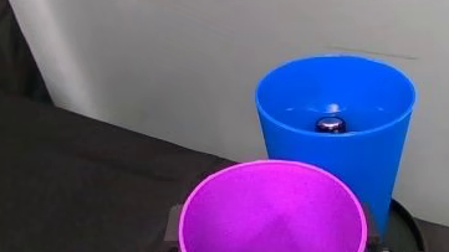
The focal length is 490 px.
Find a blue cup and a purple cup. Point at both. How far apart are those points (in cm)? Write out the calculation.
Blue cup: at (357, 90), depth ≈ 23.7 cm
Purple cup: at (273, 230), depth ≈ 14.4 cm
Offset in the image plane ≈ 6.0 cm
Depth offset = 23.7 - 14.4 = 9.3 cm
Straight-line distance = sqrt(offset in the image plane^2 + depth offset^2) = sqrt(6.0^2 + 9.3^2) = 11.1 cm
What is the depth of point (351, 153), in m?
0.183
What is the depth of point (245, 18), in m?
0.710
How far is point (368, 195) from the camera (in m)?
0.198
